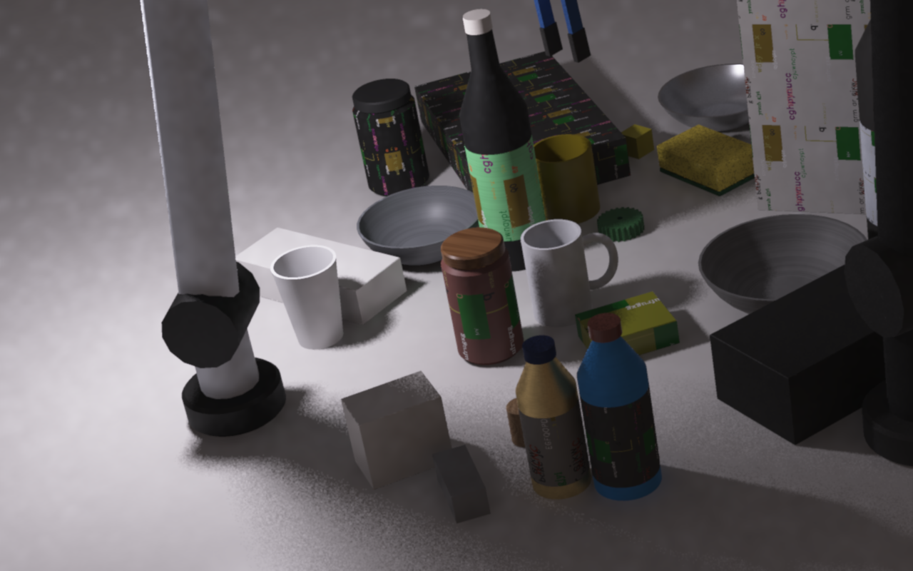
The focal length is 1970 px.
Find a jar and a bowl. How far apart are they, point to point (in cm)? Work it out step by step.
Jar: at (481, 296), depth ≈ 203.2 cm
Bowl: at (417, 222), depth ≈ 235.9 cm
Difference in the image plane ≈ 11.4 cm
Depth difference = 235.9 − 203.2 = 32.7 cm
Distance = √(difference in the image plane² + depth difference²) = √(11.4² + 32.7²) = 34.6 cm
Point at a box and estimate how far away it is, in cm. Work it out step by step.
Pixel: (799, 360)
Opposite edges: (766, 305), (830, 424)
Span in the image = √((830 − 766)² + (424 − 305)²) = 135 px
Real span ≈ 13.8 cm
Distance = focal length × real span ÷ span in the image = 1970 × 13.8 ÷ 135 = 201.4 cm
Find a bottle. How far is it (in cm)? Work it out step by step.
Pixel: (551, 422)
Opposite edges: (520, 422), (581, 411)
Span in the image = √((581 − 520)² + (422 − 411)²) = 62 px
Real span ≈ 5.7 cm
Distance = focal length × real span ÷ span in the image = 1970 × 5.7 ÷ 62 = 181.1 cm
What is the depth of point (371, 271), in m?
2.204
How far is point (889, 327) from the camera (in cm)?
174.6
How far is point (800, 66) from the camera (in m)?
2.155
